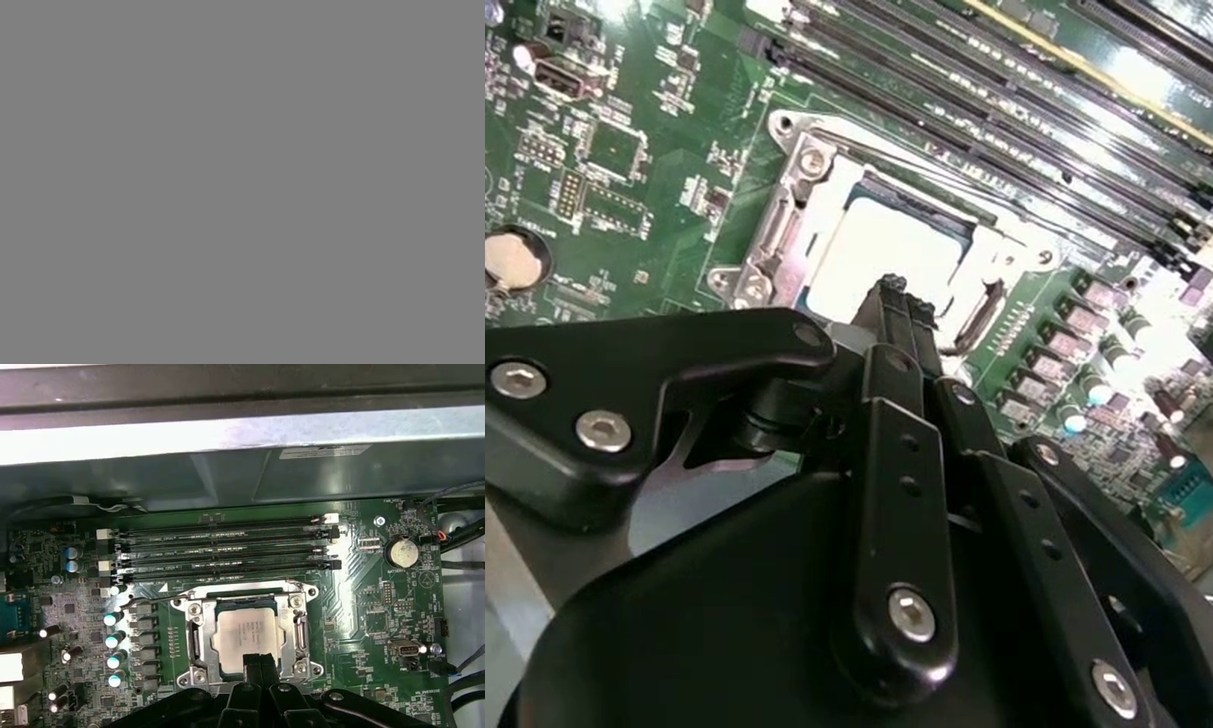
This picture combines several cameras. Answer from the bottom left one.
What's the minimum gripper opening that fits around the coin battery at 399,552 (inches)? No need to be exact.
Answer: Probably around 1 inch.
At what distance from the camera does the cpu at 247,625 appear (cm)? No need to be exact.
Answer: It's roughly 20 centimeters from the lens.
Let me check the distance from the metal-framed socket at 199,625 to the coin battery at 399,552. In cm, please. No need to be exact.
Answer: They're about 15 centimeters apart.
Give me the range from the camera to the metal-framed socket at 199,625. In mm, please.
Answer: Close to 207 millimeters.
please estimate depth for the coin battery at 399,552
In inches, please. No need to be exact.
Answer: The camera is 8 inches from the coin battery at 399,552.
